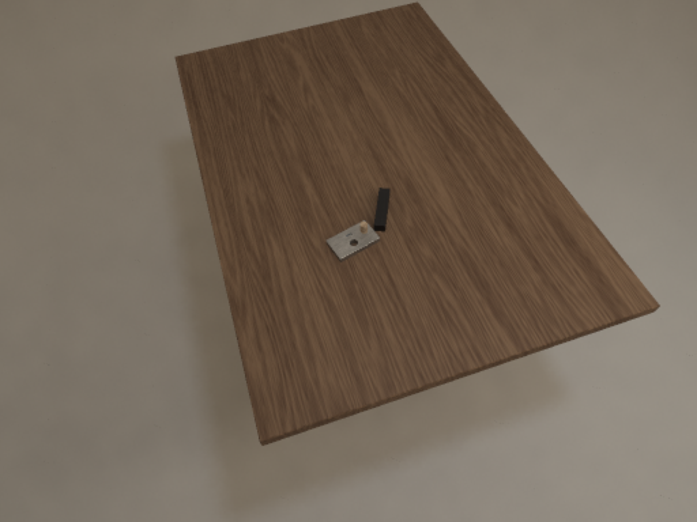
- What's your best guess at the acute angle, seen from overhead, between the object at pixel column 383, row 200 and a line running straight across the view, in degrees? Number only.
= 82
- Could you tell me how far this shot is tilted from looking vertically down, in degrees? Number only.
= 35
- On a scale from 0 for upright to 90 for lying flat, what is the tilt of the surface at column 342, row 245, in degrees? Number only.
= 90
